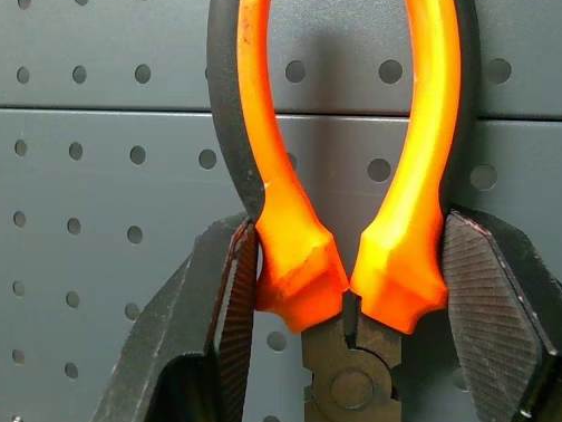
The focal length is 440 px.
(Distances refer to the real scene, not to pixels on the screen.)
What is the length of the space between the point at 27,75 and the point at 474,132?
150 millimetres

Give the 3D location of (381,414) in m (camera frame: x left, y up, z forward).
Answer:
(-0.021, -0.043, 0.092)

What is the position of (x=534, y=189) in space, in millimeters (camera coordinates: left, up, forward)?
(-59, 5, 98)

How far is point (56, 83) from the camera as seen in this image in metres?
0.15

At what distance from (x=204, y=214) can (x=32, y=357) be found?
9.3 centimetres

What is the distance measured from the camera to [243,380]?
81mm

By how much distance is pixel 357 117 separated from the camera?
0.367 ft

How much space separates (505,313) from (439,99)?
0.04 meters

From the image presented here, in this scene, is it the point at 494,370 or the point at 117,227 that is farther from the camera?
the point at 117,227

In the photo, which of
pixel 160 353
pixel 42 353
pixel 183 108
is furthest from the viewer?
pixel 42 353

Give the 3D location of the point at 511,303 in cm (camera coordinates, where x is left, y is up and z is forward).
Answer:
(-3.5, -1.4, 6.4)

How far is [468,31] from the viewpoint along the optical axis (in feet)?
0.28

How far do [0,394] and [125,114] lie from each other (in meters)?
0.12

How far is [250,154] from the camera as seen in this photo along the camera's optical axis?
0.281 feet

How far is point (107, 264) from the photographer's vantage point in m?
0.15

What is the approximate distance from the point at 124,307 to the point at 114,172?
0.146 feet

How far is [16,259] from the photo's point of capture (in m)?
0.17

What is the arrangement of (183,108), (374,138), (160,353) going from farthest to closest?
(183,108) > (374,138) > (160,353)

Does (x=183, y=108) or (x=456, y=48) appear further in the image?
(x=183, y=108)

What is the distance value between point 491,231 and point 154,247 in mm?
101

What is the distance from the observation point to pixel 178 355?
0.199 feet

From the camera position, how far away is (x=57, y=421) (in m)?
0.16
